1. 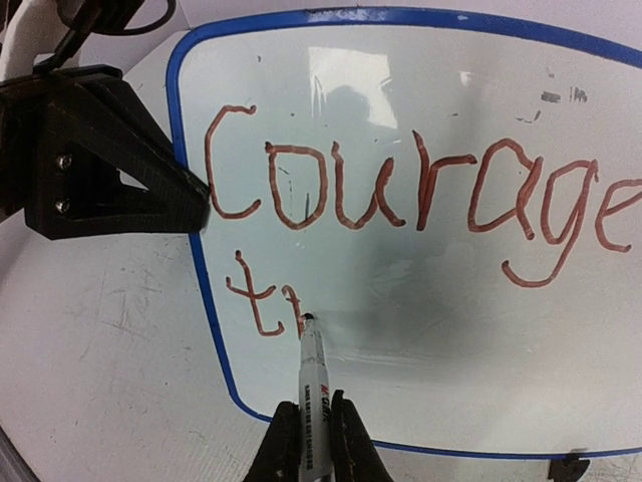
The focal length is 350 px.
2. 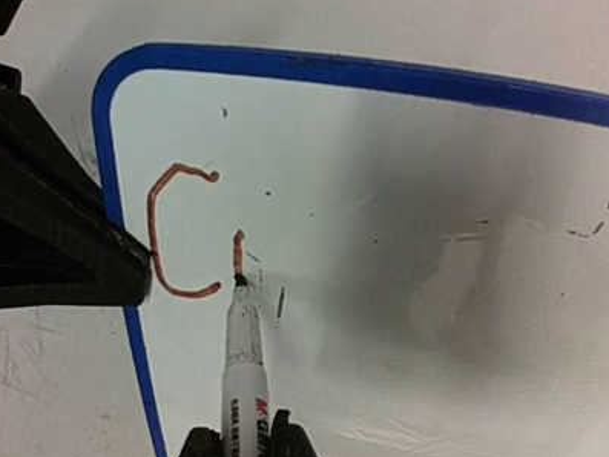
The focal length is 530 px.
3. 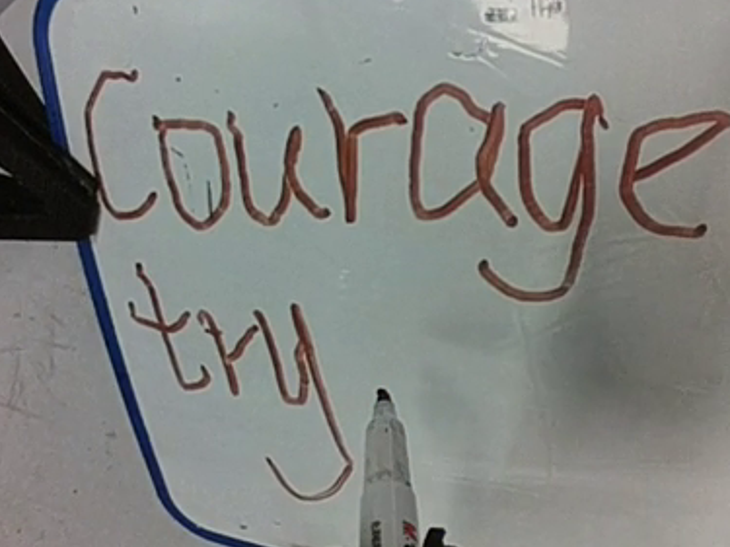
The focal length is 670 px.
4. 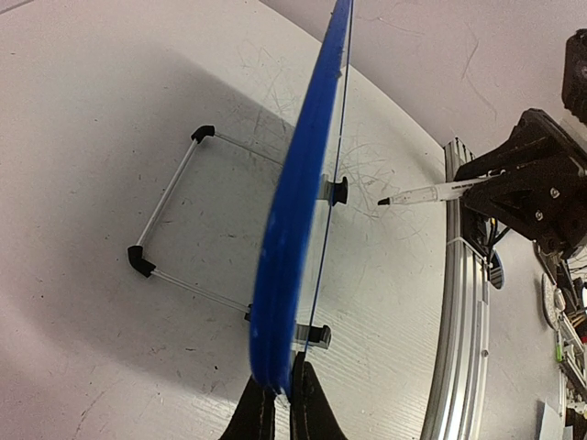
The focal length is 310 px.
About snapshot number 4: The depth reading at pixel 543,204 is 15.5 centimeters.
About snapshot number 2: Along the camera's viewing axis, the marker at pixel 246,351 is 11.6 centimeters out.
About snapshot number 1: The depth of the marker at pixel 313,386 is 10.1 centimeters.
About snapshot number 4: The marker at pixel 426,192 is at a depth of 16.7 centimeters.
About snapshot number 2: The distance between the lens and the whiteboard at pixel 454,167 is 10.8 centimeters.
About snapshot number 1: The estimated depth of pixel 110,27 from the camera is 10.6 centimeters.
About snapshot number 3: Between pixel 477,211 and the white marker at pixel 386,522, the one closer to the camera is the white marker at pixel 386,522.
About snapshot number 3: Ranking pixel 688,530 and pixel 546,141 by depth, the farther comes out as pixel 688,530.
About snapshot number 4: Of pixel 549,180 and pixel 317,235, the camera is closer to pixel 549,180.
